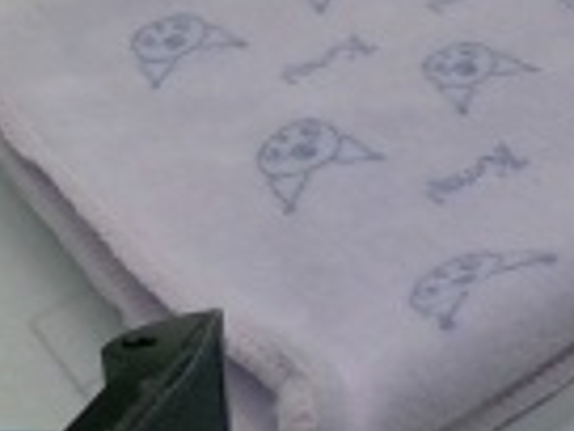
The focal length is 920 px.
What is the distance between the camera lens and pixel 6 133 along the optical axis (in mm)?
233

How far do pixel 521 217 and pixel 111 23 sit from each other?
128 millimetres

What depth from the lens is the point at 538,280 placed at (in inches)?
6.93

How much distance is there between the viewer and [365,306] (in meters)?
0.177

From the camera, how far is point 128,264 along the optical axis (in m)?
0.198

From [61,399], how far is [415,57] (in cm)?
12.3

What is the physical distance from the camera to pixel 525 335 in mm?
172

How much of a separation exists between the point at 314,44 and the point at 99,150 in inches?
2.52

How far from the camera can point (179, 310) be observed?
186 millimetres

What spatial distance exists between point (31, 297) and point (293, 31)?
0.098 m

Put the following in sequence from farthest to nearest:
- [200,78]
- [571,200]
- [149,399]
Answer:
[200,78], [571,200], [149,399]

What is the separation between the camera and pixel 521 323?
17.2cm

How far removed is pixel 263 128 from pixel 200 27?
0.153 ft

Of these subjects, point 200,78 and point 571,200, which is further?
point 200,78

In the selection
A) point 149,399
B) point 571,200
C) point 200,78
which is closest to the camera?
point 149,399

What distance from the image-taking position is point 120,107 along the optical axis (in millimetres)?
237

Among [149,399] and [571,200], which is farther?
[571,200]

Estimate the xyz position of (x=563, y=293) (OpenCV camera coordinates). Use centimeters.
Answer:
(5.5, 1.5, 17.6)

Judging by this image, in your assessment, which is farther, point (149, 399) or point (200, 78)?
point (200, 78)

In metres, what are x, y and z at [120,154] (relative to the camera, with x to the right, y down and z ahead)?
(-0.037, -0.013, 0.224)

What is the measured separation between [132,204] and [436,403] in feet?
0.278

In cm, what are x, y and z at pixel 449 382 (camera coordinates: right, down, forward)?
(3.0, 3.1, 16.5)

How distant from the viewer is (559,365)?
187 mm
